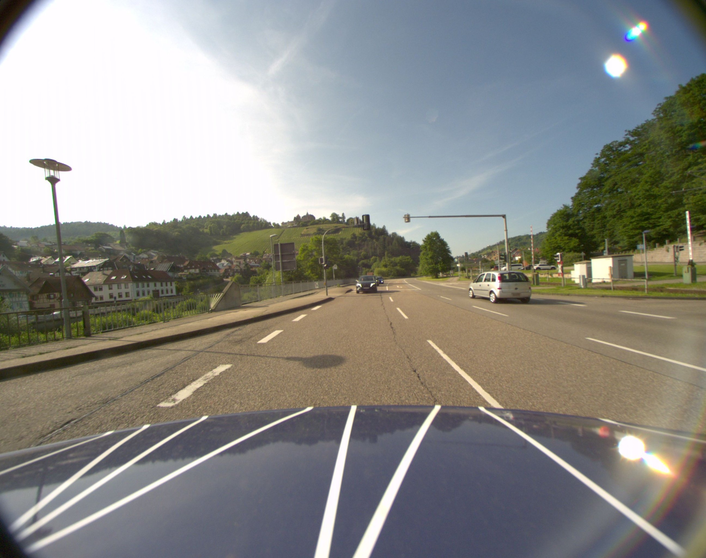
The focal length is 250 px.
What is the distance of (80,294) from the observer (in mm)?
67052

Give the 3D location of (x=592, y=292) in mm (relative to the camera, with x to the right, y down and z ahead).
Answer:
(13921, 618, 14470)

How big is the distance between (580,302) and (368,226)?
14372mm

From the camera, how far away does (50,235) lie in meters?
6.79

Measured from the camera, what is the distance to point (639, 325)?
6.68 metres

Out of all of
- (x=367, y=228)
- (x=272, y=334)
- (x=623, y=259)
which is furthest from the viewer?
(x=623, y=259)

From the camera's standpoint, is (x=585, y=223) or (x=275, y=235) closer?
(x=275, y=235)

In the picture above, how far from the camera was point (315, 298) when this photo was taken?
62.9ft

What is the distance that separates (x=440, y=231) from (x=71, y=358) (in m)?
82.9

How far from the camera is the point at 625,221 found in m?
54.4

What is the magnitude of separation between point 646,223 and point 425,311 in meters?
70.6

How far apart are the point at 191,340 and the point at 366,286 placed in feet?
53.0

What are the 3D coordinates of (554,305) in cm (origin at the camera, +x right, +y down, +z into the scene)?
(875, 102, 1081)

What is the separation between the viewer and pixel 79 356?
5609mm

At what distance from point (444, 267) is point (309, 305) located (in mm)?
71499

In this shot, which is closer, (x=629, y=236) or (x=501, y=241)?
(x=501, y=241)

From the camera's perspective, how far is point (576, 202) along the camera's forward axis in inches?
2957

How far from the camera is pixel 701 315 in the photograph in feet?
25.6

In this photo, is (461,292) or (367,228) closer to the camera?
(461,292)

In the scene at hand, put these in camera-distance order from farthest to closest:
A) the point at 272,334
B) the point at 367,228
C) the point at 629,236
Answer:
1. the point at 629,236
2. the point at 367,228
3. the point at 272,334

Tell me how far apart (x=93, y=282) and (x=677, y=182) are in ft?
468

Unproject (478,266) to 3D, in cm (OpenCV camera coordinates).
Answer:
(2274, -289, 4545)

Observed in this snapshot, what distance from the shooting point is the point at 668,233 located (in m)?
49.3
